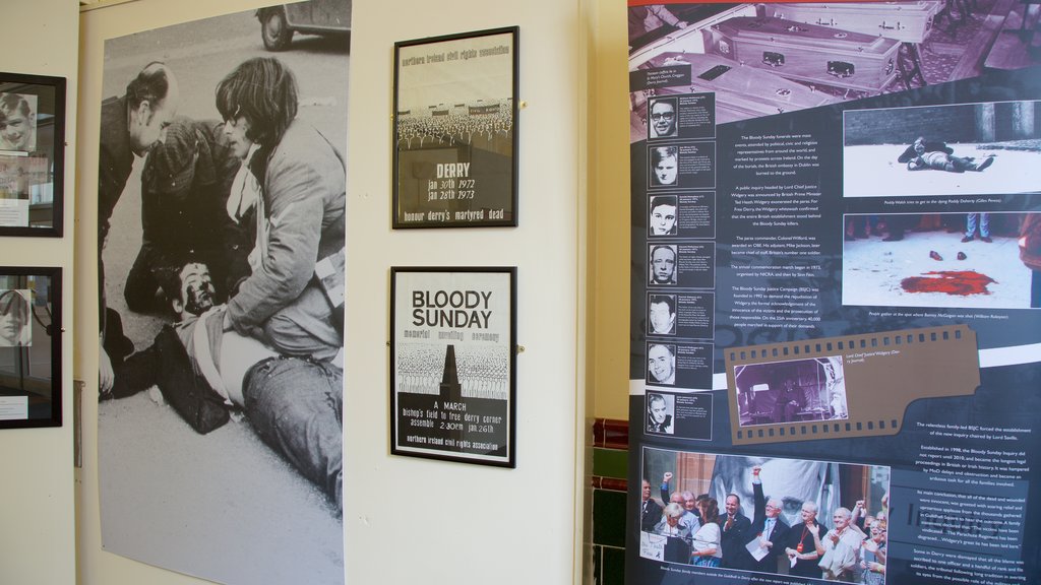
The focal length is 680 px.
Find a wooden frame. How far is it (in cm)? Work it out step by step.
Pixel: (452, 364)
Edge pixels: (450, 267), (457, 459)
Apparent size = sqrt((457 - 450)**2 + (459 - 267)**2) = 192 px
Physical size ~ 46.0 cm
Depth = focal length * physical size / apparent size = 680 * 46.0 / 192 = 162.9 cm
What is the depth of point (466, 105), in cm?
162.8
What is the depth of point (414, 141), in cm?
167.6
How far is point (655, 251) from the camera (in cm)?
154.4
